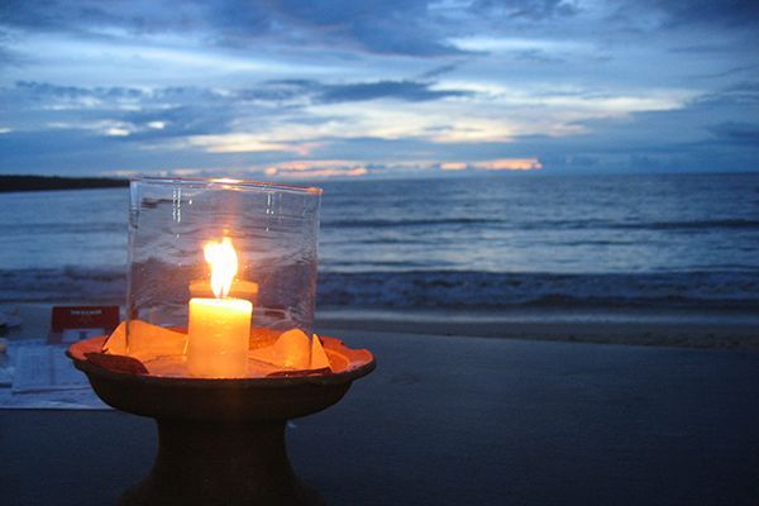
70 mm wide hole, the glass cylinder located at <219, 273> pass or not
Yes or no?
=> No
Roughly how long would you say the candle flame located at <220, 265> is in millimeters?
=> 43 mm
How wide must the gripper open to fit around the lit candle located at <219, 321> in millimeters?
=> 43 mm
